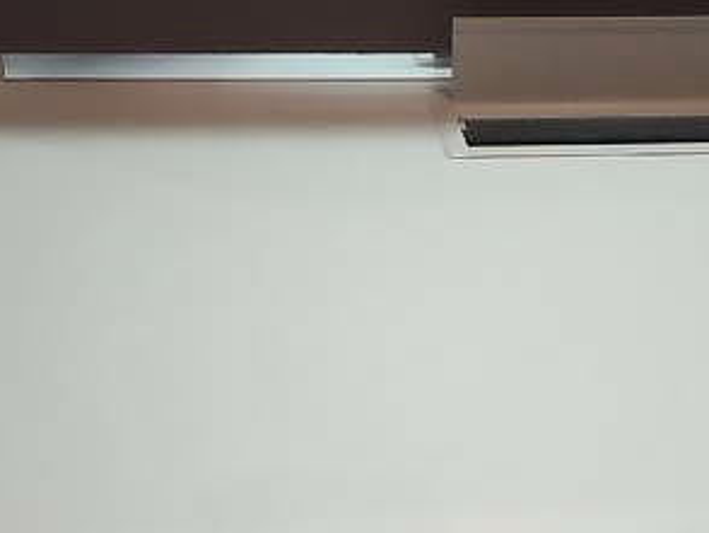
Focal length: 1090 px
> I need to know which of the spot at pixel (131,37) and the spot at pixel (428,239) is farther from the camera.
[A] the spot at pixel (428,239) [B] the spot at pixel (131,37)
B
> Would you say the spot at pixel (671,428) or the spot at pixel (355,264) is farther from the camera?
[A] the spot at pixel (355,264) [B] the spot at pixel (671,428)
A
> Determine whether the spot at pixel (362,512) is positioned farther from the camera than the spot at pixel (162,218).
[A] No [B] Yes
A
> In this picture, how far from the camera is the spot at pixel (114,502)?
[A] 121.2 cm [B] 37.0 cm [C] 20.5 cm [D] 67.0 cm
B
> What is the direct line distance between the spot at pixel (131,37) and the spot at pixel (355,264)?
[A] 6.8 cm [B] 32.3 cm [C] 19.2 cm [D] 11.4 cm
B
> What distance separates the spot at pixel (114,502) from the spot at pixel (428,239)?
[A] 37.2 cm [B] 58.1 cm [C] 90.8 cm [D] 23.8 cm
D
